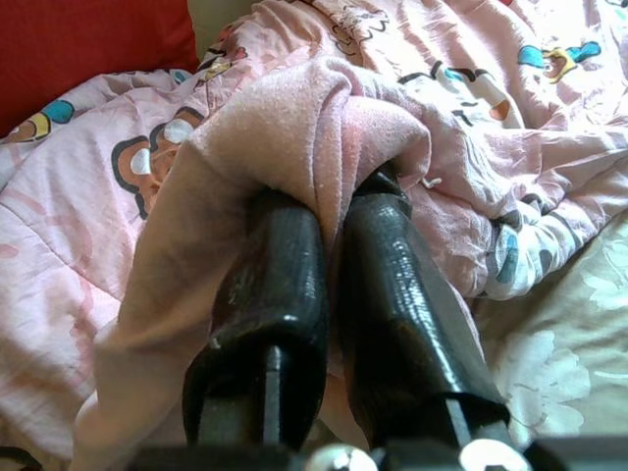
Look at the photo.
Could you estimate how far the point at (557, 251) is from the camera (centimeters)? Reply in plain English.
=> Looking through the camera, the point at (557, 251) is about 36.0 cm away.
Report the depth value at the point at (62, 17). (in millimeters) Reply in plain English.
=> The camera sees the point at (62, 17) at a depth of 483 mm.
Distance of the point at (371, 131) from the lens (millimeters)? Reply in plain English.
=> Seen from the camera, the point at (371, 131) lies at a depth of 75 mm.
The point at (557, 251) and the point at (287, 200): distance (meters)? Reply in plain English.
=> The segment joining the point at (557, 251) and the point at (287, 200) has a length of 0.373 m.
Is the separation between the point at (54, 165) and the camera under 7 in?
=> No
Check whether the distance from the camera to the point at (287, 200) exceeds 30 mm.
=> Yes
